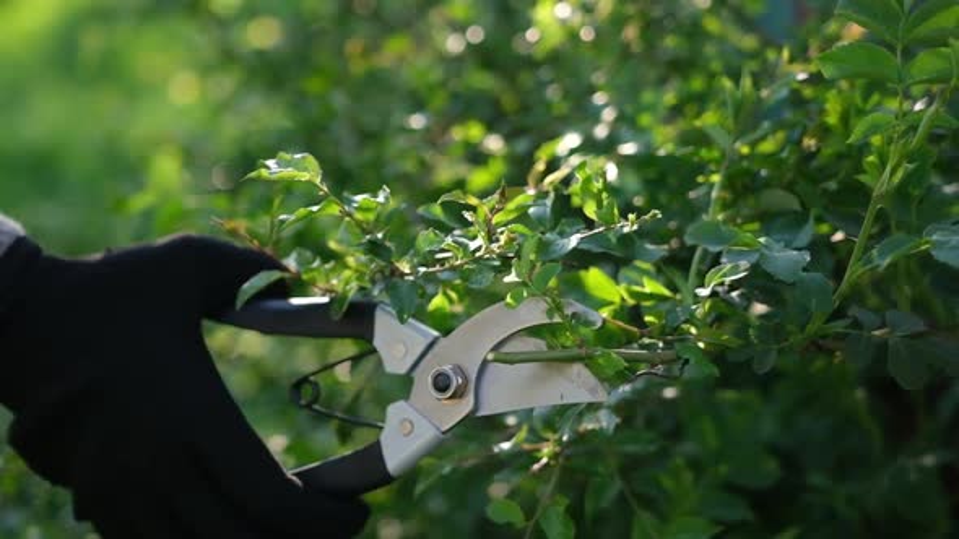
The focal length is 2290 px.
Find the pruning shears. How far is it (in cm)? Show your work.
Position in the image: (431, 372)
Edge pixels: (223, 320), (590, 372)
Span in the image = √((590 - 223)² + (372 - 320)²) = 371 px
True span ≈ 14.5 cm
Depth = focal length · true span / span in the image = 2290 · 14.5 / 371 = 89.5 cm
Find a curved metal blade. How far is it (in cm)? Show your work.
Position in the image: (533, 382)
Edge pixels: (480, 383), (598, 382)
Span in the image = √((598 - 480)² + (383 - 382)²) = 118 px
True span ≈ 4.5 cm
Depth = focal length · true span / span in the image = 2290 · 4.5 / 118 = 87.3 cm
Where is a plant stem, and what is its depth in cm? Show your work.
Position in the image: (581, 356)
Edge pixels: (486, 357), (676, 356)
Span in the image = √((676 - 486)² + (357 - 356)²) = 190 px
True span ≈ 7.0 cm
Depth = focal length · true span / span in the image = 2290 · 7.0 / 190 = 84.4 cm
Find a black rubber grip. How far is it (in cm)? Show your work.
Position in the image: (304, 319)
Edge pixels: (218, 317), (374, 320)
Span in the image = √((374 - 218)² + (320 - 317)²) = 156 px
True span ≈ 6.2 cm
Depth = focal length · true span / span in the image = 2290 · 6.2 / 156 = 91.0 cm
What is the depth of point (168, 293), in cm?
93.6
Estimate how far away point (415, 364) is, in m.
0.903
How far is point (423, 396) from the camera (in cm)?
90.2
